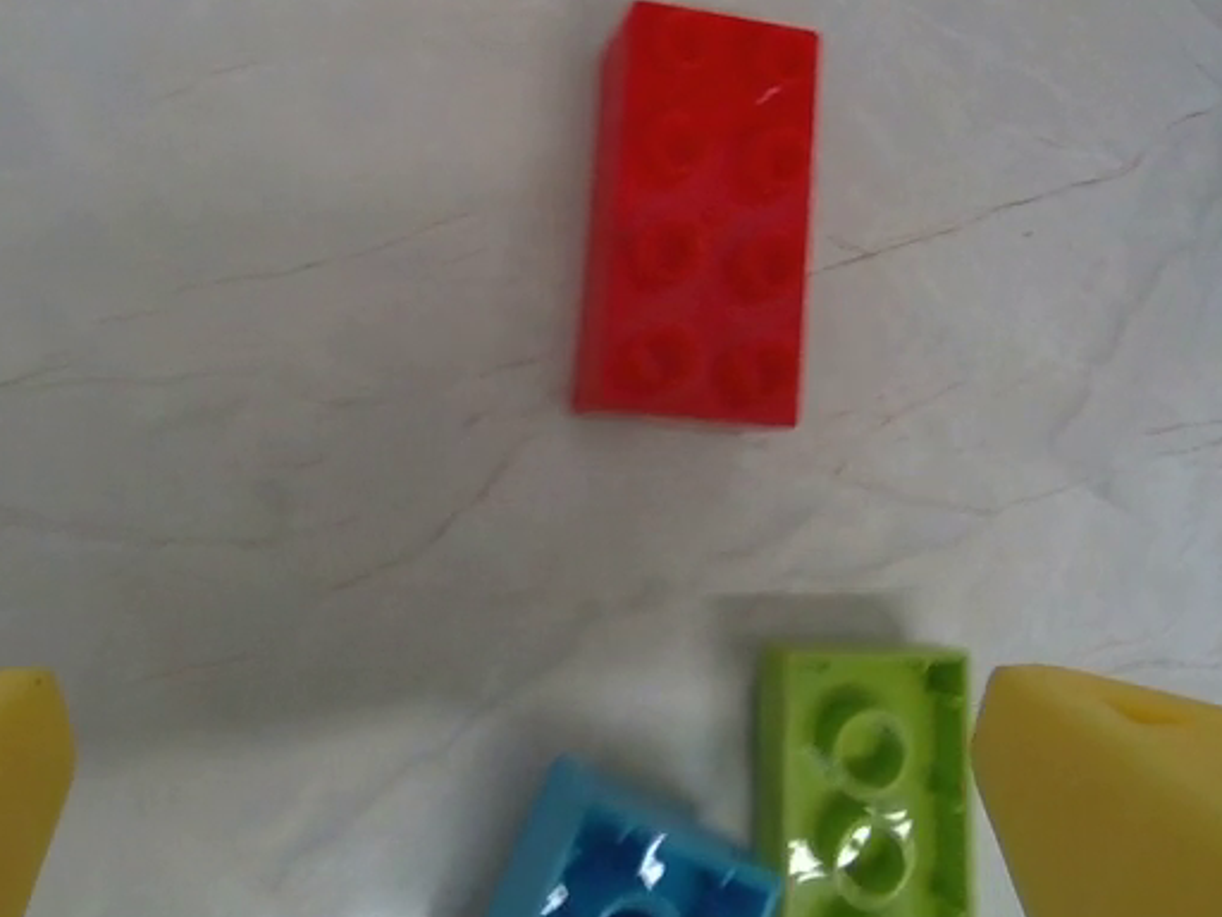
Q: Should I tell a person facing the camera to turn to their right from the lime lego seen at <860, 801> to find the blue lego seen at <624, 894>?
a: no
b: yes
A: b
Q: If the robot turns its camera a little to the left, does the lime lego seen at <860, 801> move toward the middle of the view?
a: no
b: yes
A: a
